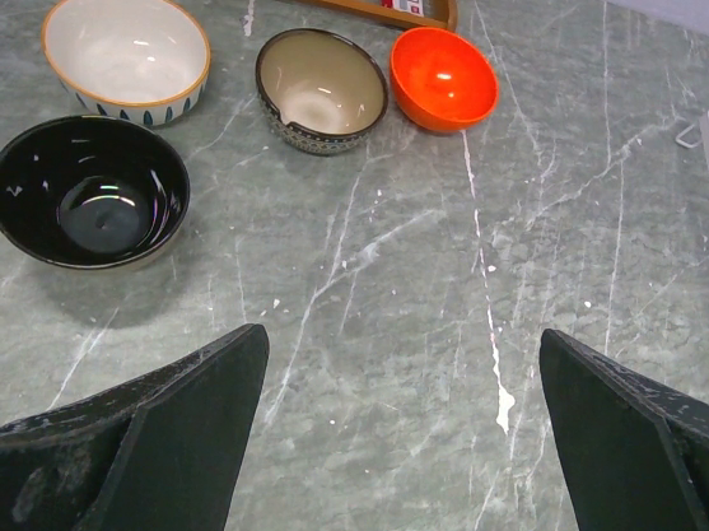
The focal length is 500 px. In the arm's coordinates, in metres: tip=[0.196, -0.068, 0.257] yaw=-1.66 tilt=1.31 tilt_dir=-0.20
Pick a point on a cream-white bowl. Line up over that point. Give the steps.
Cream-white bowl: pixel (122, 49)
Going straight down, the gripper lands at: (285, 430)
Error right in the image ≈ -0.166 m
Error up in the image ≈ 0.287 m
Image right, in the arm's axes = (cos(yaw), sin(yaw)) = (cos(-1.66), sin(-1.66)) = (-0.089, -0.996)
Image up, in the arm's axes = (-sin(yaw), cos(yaw)) = (0.996, -0.089)
Move = error right × image right + error up × image up = -0.166 × (-0.089, -0.996) + 0.287 × (0.996, -0.089) = (0.301, 0.140) m
Goal = tip + move = (0.196, -0.068) + (0.301, 0.140) = (0.497, 0.072) m
Length of the move = √(0.301² + 0.140²) = 0.332 m
Already lined up (within 0.02 m)? 0.332 ≥ 0.02, so no
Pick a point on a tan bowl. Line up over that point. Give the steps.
Tan bowl: pixel (321, 87)
Going straight down, the gripper lands at: (285, 430)
Error right in the image ≈ -0.004 m
Error up in the image ≈ 0.301 m
Image right, in the arm's axes = (cos(yaw), sin(yaw)) = (cos(-1.66), sin(-1.66)) = (-0.089, -0.996)
Image up, in the arm's axes = (-sin(yaw), cos(yaw)) = (0.996, -0.089)
Move = error right × image right + error up × image up = -0.004 × (-0.089, -0.996) + 0.301 × (0.996, -0.089) = (0.300, -0.023) m
Goal = tip + move = (0.196, -0.068) + (0.300, -0.023) = (0.496, -0.091) m
Length of the move = √(0.300² + (-0.023)²) = 0.301 m
Already lined up (within 0.02 m)? 0.301 ≥ 0.02, so no
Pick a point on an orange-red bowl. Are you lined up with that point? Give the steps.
Orange-red bowl: pixel (442, 80)
Going straight down, the gripper lands at: (285, 430)
Error right in the image ≈ 0.117 m
Error up in the image ≈ 0.348 m
Image right, in the arm's axes = (cos(yaw), sin(yaw)) = (cos(-1.66), sin(-1.66)) = (-0.089, -0.996)
Image up, in the arm's axes = (-sin(yaw), cos(yaw)) = (0.996, -0.089)
Move = error right × image right + error up × image up = 0.117 × (-0.089, -0.996) + 0.348 × (0.996, -0.089) = (0.336, -0.148) m
Goal = tip + move = (0.196, -0.068) + (0.336, -0.148) = (0.532, -0.216) m
Length of the move = √(0.336² + (-0.148)²) = 0.367 m
Lined up (within 0.02 m)? 0.367 ≥ 0.02, so no
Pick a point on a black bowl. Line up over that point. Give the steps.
Black bowl: pixel (94, 189)
Going straight down, the gripper lands at: (285, 430)
Error right in the image ≈ -0.155 m
Error up in the image ≈ 0.156 m
Image right, in the arm's axes = (cos(yaw), sin(yaw)) = (cos(-1.66), sin(-1.66)) = (-0.089, -0.996)
Image up, in the arm's axes = (-sin(yaw), cos(yaw)) = (0.996, -0.089)
Move = error right × image right + error up × image up = -0.155 × (-0.089, -0.996) + 0.156 × (0.996, -0.089) = (0.169, 0.140) m
Goal = tip + move = (0.196, -0.068) + (0.169, 0.140) = (0.365, 0.072) m
Length of the move = √(0.169² + 0.140²) = 0.219 m
Already lined up (within 0.02 m)? 0.219 ≥ 0.02, so no
